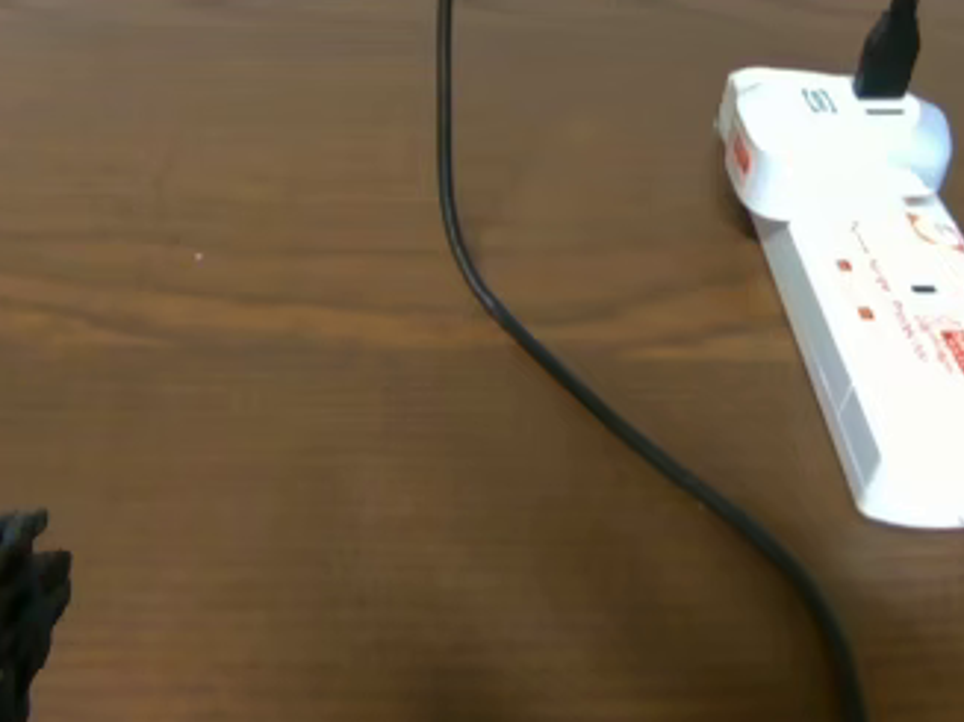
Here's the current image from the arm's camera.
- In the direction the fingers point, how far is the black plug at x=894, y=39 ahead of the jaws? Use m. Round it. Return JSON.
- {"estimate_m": 0.23}
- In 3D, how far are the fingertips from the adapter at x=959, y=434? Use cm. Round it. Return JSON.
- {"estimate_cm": 18}
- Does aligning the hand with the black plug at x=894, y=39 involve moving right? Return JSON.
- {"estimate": true}
